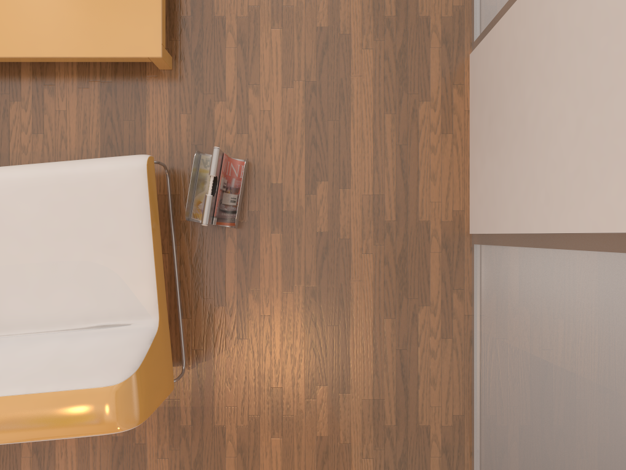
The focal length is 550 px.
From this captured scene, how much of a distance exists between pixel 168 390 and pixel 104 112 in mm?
1098

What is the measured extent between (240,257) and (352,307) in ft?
1.57

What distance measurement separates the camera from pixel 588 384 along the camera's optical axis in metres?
1.25

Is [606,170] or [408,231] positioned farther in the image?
[408,231]

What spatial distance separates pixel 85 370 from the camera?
1548 mm

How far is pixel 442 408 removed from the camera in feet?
6.99

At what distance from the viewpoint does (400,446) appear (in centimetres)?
213

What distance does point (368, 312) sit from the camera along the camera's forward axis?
213 cm

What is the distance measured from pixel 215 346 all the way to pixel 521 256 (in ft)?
3.87

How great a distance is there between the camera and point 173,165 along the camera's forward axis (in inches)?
84.0

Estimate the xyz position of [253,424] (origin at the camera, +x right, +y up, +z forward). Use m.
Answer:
(-0.23, -0.74, 2.13)

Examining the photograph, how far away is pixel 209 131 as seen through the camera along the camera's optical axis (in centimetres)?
213

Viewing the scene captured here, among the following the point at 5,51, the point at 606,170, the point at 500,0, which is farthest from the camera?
the point at 5,51

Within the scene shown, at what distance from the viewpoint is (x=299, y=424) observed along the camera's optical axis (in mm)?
2132

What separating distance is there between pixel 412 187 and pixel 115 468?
63.0 inches

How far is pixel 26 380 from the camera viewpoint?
4.99 feet

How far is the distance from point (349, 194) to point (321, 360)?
25.9 inches

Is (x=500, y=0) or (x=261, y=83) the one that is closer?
(x=500, y=0)

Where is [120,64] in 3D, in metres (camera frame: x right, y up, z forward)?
(-0.75, 0.67, 2.13)

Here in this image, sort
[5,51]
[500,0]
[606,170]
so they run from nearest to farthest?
1. [606,170]
2. [500,0]
3. [5,51]

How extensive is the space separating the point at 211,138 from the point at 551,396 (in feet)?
4.84

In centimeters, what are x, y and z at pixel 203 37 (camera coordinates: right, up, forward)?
(-43, 77, 213)
